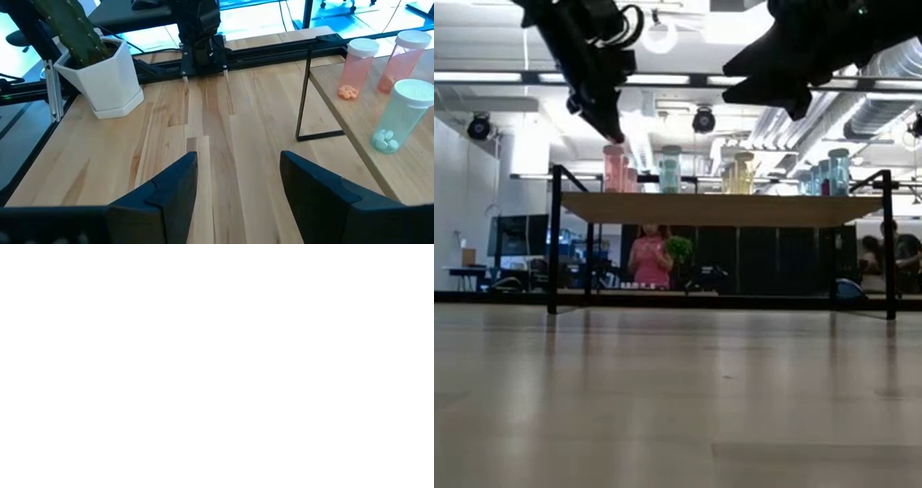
How far is the green plant seen at (74, 32) beyond where the jaws currently end, along the gripper axis? I need it in inches.
Answer: Something like 12.8in.
which direction should the robot hand go, and how much, to face the green plant seen at (74, 32) straight on
I need it in inches.
Answer: Translate 10.8in to the left and 2.7in up.
